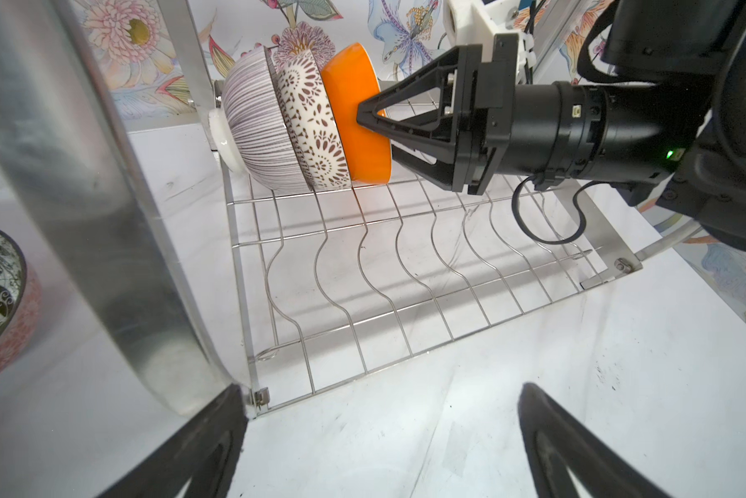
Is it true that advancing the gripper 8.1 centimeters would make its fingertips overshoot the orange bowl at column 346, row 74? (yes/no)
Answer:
no
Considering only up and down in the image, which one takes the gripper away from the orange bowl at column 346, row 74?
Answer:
down
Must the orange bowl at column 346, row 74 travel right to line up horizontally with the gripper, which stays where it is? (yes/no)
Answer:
yes
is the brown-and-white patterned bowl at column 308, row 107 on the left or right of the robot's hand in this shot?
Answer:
left
